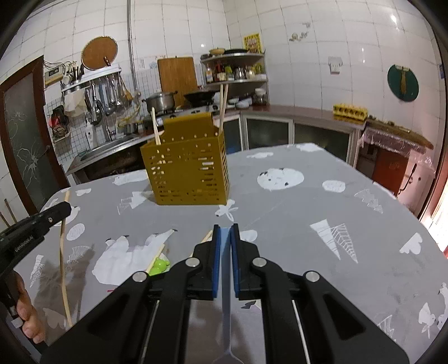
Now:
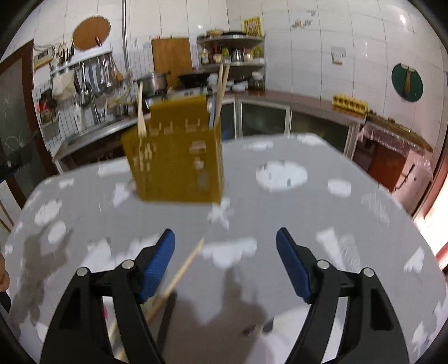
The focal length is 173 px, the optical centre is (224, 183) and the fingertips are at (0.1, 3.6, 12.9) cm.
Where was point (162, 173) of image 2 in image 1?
[175, 179]
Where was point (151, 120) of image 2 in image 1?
[164, 135]
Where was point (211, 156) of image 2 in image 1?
[216, 163]
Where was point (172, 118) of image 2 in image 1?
[183, 133]
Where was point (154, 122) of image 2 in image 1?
[167, 137]
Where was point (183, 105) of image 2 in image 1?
[192, 120]
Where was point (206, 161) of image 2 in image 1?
[212, 168]
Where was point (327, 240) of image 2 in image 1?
[321, 228]
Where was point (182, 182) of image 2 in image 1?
[192, 186]
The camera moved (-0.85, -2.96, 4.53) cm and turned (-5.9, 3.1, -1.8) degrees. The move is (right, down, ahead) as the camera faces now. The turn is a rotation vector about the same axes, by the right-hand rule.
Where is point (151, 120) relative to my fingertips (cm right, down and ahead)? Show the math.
In image 1: (164, 135)
Lens distortion: too large to triangulate
Estimated depth ~ 28.6 cm
Right of the camera ~ -13.6 cm
Down from the camera ~ -11.8 cm
Offset = (right, down, depth) - fingertips = (-13.6, -11.8, 28.6) - (0.1, 3.6, 12.9) = (-13.7, -15.4, 15.7) cm
Would closing now pinch that exact spot? no
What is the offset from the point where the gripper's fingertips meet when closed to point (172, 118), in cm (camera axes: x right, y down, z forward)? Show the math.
In image 1: (183, 133)
Lens distortion: small
Without the rotation = (183, 133) rotated by (5.9, -3.1, 1.8) degrees = (173, 111)
Shift in y = 111 - 118 = -7 px, too small to triangulate
Estimated depth ~ 28.4 cm
Right of the camera ~ -9.3 cm
Down from the camera ~ -11.8 cm
Offset = (right, down, depth) - fingertips = (-9.3, -11.8, 28.4) - (0.1, 3.6, 12.9) = (-9.4, -15.4, 15.5) cm
Would closing now pinch that exact spot? no
